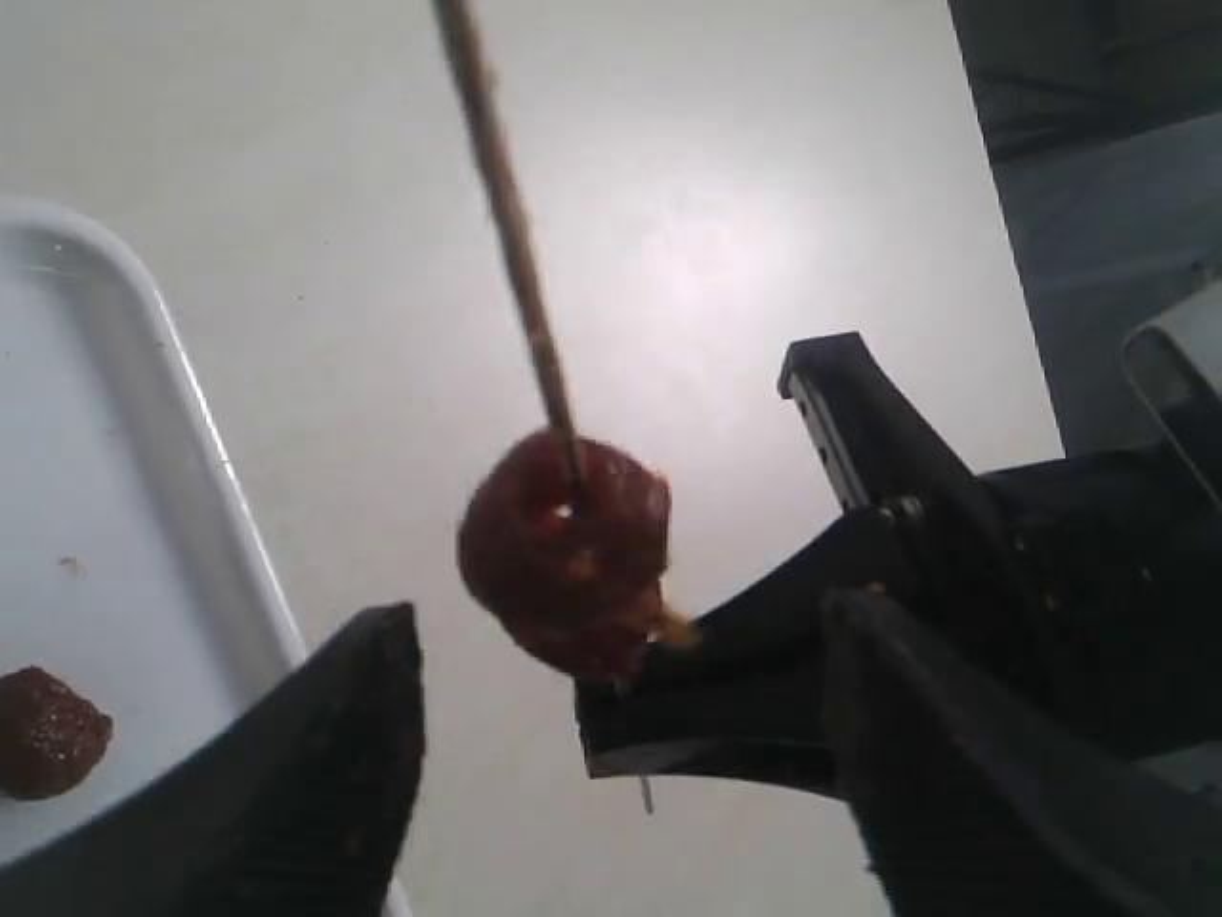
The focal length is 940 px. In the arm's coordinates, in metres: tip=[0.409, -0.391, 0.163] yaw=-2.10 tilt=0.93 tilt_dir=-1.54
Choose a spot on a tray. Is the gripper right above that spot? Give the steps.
Tray: pixel (142, 593)
Spot straight below the gripper: (76, 581)
Offset right in the image ≈ 0.015 m
Offset up in the image ≈ -0.004 m
Image right, in the arm's axes = (cos(yaw), sin(yaw)) = (cos(-2.10), sin(-2.10)) = (-0.505, -0.863)
Image up, in the arm's axes = (-sin(yaw), cos(yaw)) = (0.863, -0.505)
Move = offset right · image right + offset up · image up = 0.015 · (-0.505, -0.863) + (-0.004) · (0.863, -0.505) = (-0.011, -0.011) m
Goal = tip + move = (0.409, -0.391) + (-0.011, -0.011) = (0.398, -0.402) m
Distance to move = √((-0.011)² + (-0.011)²) = 0.016 m
Lined up (within 0.02 m)? 0.016 < 0.02, so yes
